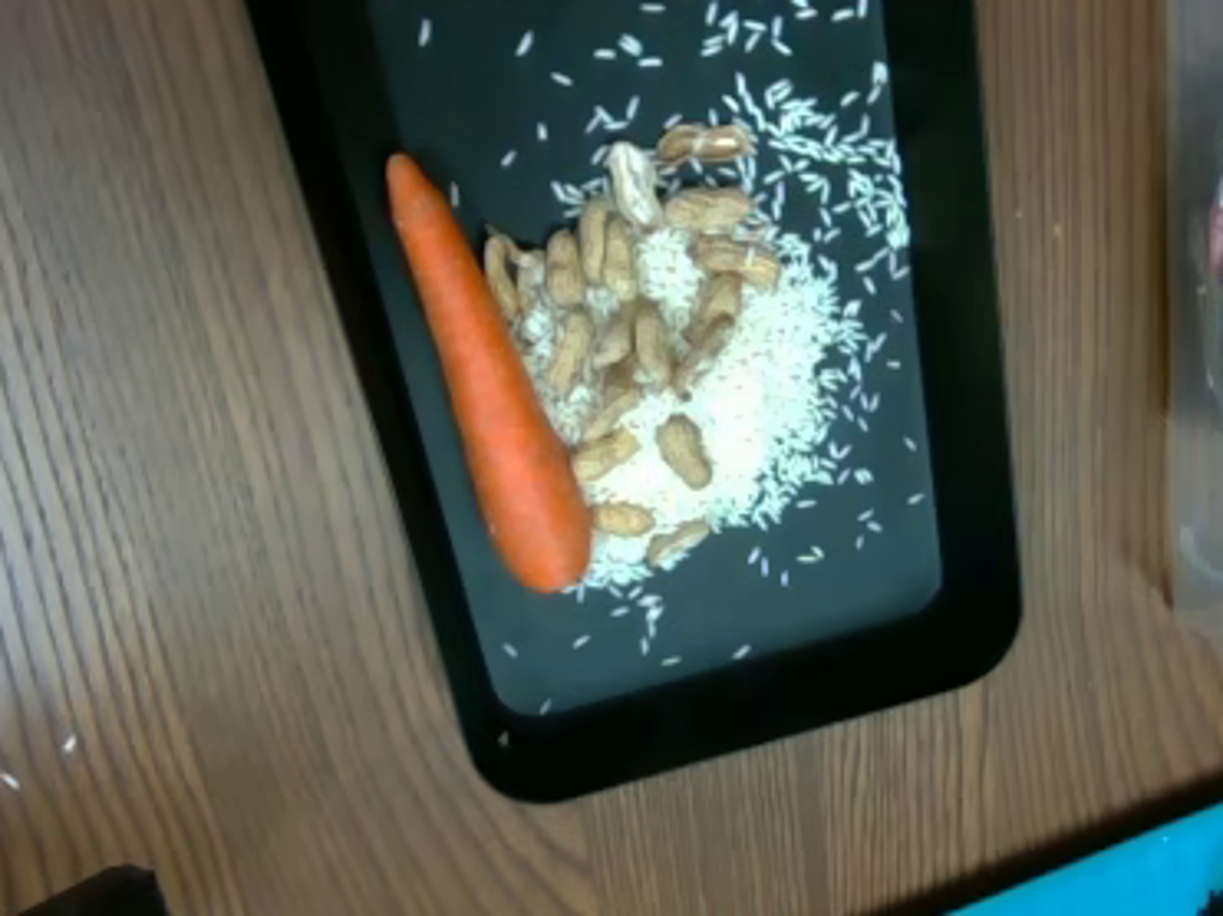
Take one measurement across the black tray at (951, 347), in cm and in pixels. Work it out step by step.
Real size ≈ 20.3 cm
Opposite edges: (359, 382), (999, 324)
Size in the image = √((999 − 359)² + (382 − 324)²) = 643 px
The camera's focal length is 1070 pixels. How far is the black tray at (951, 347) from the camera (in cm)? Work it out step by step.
Distance from the camera = focal length × real size ÷ size in the image = 1070 × 20.3 ÷ 643 = 33.8 cm
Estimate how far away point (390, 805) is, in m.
0.376
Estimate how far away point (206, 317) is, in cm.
31.2
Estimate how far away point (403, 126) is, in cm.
30.3
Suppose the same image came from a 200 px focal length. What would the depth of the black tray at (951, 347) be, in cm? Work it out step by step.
Distance from the camera = focal length × real size ÷ size in the image = 200 × 20.3 ÷ 643 = 6.3 cm
